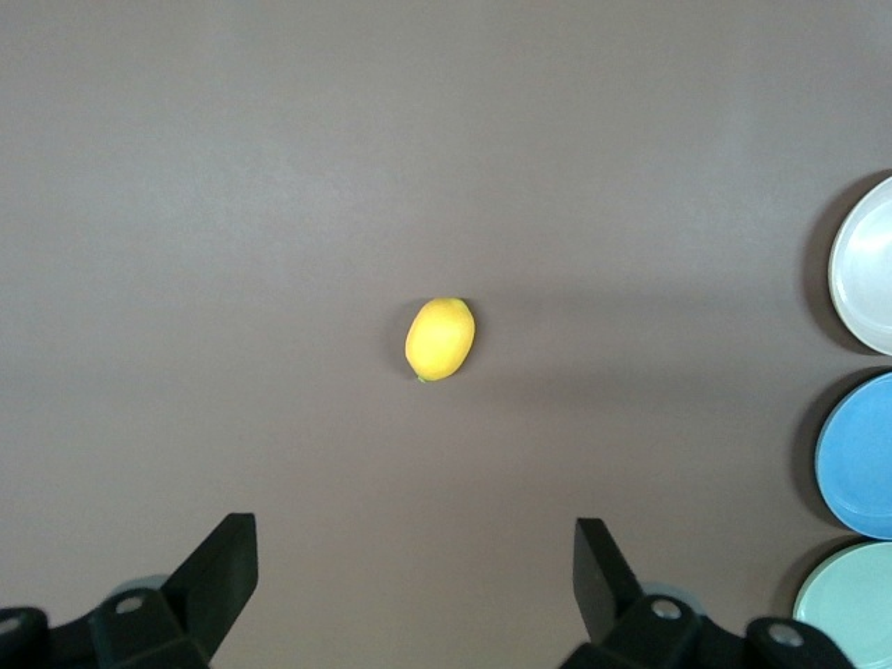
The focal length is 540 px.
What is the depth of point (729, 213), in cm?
56.0
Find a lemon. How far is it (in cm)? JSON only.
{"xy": [441, 333], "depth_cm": 51.5}
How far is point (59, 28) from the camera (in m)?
0.514
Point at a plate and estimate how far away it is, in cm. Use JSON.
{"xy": [862, 247], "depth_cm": 56.1}
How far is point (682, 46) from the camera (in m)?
0.532
